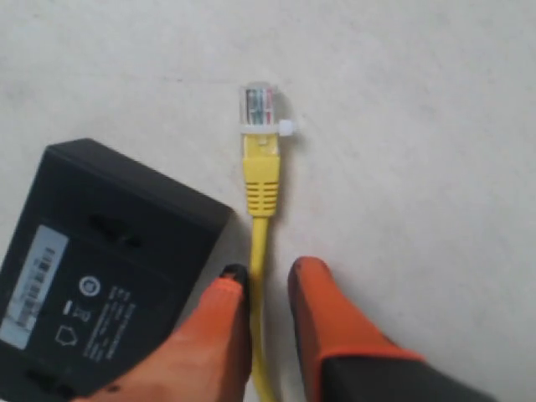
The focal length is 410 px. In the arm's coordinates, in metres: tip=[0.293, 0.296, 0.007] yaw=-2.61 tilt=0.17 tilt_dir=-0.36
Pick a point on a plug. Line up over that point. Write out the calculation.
Plug: at (257, 104)
Where the gripper would land: (277, 267)
Offset right in the picture ≈ -0.006 m
Offset up in the picture ≈ 0.056 m
Picture right, in the arm's axes = (cos(yaw), sin(yaw)) = (cos(-2.61), sin(-2.61)) = (-0.862, -0.507)
Picture up, in the arm's axes = (-sin(yaw), cos(yaw)) = (0.507, -0.862)
Move = offset right · picture right + offset up · picture up = -0.006 · (-0.862, -0.507) + 0.056 · (0.507, -0.862) = (0.034, -0.045) m
Target = tip + move = (0.293, 0.296) + (0.034, -0.045) = (0.327, 0.251) m
Distance to move = √(0.034² + (-0.045)²) = 0.056 m
Already lined up (within 0.02 m)? 0.056 ≥ 0.02, so no
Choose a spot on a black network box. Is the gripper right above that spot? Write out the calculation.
Black network box: at (108, 267)
Where the gripper would land: (277, 267)
Offset right in the picture ≈ -0.046 m
Offset up in the picture ≈ 0.011 m
Picture right, in the arm's axes = (cos(yaw), sin(yaw)) = (cos(-2.61), sin(-2.61)) = (-0.862, -0.507)
Picture up, in the arm's axes = (-sin(yaw), cos(yaw)) = (0.507, -0.862)
Move = offset right · picture right + offset up · picture up = -0.046 · (-0.862, -0.507) + 0.011 · (0.507, -0.862) = (0.045, 0.014) m
Target = tip + move = (0.293, 0.296) + (0.045, 0.014) = (0.338, 0.310) m
Distance to move = √(0.045² + 0.014²) = 0.047 m
Lined up (within 0.02 m)? 0.047 ≥ 0.02, so no
